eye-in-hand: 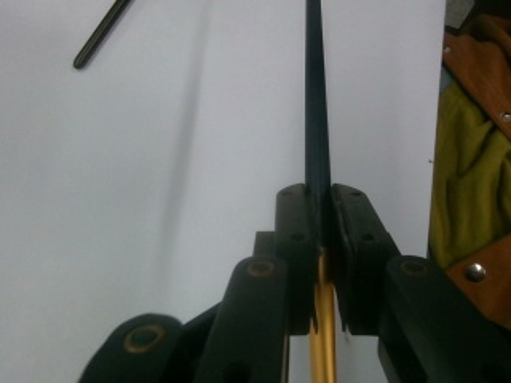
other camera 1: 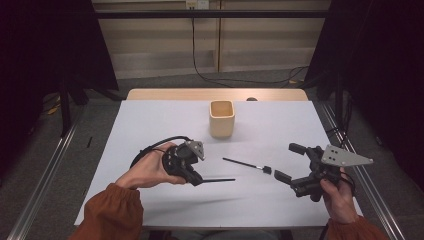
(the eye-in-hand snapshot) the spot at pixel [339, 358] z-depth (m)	0.185
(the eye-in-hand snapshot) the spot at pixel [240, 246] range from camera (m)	0.193
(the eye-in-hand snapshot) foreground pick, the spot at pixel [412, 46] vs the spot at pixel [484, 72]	spot at pixel [412, 46]
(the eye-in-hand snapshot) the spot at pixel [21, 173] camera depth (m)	0.192
